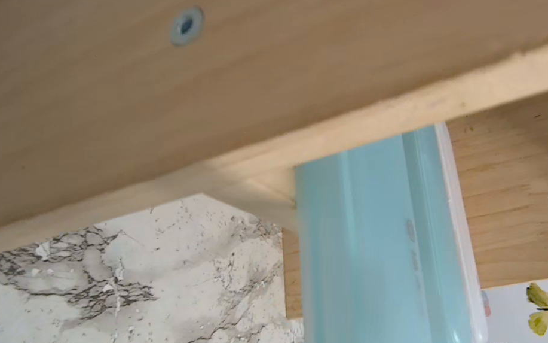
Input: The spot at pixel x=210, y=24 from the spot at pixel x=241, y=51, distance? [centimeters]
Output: 1.4 centimeters.
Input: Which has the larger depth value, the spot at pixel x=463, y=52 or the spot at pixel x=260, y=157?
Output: The spot at pixel x=260, y=157.
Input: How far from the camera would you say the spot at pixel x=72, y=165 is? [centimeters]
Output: 11.2 centimeters.
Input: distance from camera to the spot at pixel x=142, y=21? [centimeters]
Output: 11.6 centimeters.
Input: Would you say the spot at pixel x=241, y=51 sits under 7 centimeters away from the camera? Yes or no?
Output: No.
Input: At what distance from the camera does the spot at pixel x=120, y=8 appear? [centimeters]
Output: 12.4 centimeters.
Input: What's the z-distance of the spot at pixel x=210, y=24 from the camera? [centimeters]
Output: 10.0 centimeters.
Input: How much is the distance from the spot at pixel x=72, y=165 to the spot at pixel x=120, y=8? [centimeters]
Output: 4.3 centimeters.
